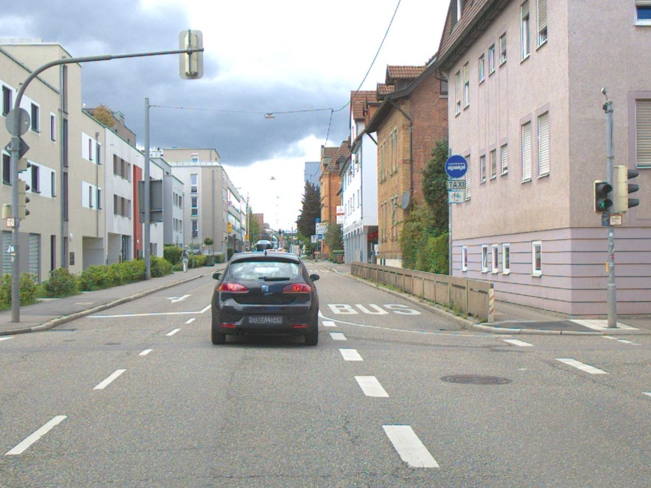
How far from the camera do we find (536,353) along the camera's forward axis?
13.3 m

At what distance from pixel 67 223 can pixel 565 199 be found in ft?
117

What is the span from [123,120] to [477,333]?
60.8 metres

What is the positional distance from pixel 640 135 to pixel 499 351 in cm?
730

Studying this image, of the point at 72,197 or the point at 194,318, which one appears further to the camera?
the point at 72,197

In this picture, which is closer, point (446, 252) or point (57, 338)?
point (57, 338)

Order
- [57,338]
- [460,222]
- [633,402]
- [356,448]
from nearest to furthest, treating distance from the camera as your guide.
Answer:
[356,448] → [633,402] → [57,338] → [460,222]

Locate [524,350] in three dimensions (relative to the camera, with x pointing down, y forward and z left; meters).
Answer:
(1.59, 13.87, -3.14)

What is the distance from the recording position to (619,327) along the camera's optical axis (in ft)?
55.8

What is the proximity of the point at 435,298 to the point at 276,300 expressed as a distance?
40.5 ft

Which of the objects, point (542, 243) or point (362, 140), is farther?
point (362, 140)

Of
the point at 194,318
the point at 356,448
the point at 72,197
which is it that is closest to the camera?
the point at 356,448

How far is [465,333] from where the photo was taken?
17377 mm

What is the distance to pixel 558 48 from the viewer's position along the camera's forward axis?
19199 millimetres

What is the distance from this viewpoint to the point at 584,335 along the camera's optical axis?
16.2m

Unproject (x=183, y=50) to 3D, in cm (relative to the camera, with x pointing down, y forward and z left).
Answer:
(-412, 1944, 317)

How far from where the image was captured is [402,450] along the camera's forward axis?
6.84 m

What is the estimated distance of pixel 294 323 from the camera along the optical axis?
43.0 ft

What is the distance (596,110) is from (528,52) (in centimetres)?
398

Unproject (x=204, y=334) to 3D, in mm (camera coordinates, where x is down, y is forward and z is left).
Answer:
(1563, 15743, 2174)

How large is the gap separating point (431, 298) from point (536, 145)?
6073 mm

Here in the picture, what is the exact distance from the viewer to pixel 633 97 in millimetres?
18492

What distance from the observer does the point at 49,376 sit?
1078cm
